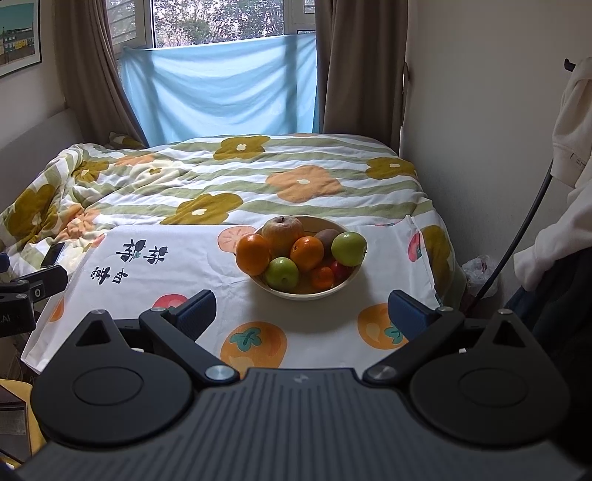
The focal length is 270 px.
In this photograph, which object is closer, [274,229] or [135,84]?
[274,229]

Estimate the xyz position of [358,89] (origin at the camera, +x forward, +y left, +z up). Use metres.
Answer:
(1.407, -0.336, 0.781)

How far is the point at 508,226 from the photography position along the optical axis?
2.286 feet

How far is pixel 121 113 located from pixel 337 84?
4.582ft

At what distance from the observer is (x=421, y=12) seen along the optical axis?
965 mm

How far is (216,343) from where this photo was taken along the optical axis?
0.353 metres

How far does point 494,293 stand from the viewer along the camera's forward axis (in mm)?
739

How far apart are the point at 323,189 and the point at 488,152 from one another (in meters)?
0.631

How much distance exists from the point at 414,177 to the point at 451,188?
0.579 ft

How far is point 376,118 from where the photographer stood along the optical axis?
1520mm

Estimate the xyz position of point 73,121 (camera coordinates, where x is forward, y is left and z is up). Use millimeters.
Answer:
(1260, 1489, 701)

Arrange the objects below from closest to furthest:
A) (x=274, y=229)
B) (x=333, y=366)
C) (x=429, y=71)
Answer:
(x=333, y=366) → (x=274, y=229) → (x=429, y=71)

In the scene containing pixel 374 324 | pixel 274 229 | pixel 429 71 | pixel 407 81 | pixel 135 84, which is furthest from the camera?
pixel 135 84

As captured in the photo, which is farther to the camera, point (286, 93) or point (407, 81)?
point (286, 93)

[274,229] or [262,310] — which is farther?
[274,229]

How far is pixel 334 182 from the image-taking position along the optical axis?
3.486ft

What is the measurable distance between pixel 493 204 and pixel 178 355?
3.298 ft

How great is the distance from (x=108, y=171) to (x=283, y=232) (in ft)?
3.920

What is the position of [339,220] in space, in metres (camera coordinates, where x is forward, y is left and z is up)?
(0.869, -0.127, 0.022)

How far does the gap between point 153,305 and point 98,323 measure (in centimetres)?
38.6

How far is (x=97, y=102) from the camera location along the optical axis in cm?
134.8

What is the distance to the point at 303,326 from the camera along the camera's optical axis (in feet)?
1.251

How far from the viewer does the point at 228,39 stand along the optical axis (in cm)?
135.6
